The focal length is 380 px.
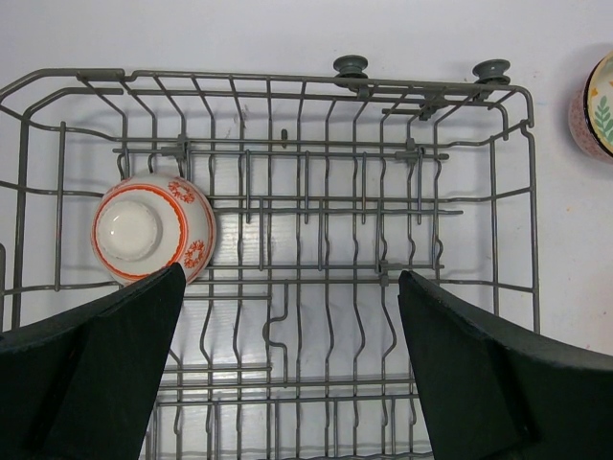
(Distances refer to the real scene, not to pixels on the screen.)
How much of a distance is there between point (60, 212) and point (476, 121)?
425 mm

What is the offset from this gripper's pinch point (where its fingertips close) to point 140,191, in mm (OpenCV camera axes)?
(-133, -53, 166)

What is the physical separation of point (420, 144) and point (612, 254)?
247 mm

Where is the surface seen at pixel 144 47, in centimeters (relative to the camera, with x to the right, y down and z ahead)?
(-16.5, -18.9, 38.0)

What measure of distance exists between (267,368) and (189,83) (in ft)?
0.98

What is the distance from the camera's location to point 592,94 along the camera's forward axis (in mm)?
388

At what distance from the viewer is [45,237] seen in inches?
14.32

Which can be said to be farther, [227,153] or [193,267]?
[227,153]

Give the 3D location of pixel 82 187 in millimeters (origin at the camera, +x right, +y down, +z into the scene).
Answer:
(-220, -45, 369)

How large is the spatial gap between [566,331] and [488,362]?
41.5 cm

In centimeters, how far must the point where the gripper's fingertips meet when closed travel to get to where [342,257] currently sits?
24.0

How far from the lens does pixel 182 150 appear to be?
37.1cm

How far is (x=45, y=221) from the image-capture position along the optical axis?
365 millimetres

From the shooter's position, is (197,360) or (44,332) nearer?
(44,332)

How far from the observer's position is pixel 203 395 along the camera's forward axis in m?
0.37

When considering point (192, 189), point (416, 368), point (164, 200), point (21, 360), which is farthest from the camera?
point (192, 189)

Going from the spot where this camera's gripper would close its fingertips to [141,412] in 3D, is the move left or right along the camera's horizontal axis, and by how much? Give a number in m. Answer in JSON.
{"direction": "left", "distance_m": 0.044}

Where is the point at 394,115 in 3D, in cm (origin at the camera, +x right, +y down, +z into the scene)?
(9.5, -12.4, 39.7)

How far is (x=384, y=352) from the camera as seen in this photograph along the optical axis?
384mm

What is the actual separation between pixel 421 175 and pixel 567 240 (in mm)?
177

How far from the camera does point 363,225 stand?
38.9 centimetres

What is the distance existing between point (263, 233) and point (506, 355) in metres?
0.32

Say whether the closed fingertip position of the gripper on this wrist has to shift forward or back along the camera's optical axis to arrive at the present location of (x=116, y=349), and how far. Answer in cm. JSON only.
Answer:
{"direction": "back", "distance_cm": 5.2}

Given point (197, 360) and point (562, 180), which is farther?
point (562, 180)

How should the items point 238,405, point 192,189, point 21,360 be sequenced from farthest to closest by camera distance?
point 238,405
point 192,189
point 21,360

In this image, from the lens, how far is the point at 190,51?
38.4cm

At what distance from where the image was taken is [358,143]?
1.275 ft
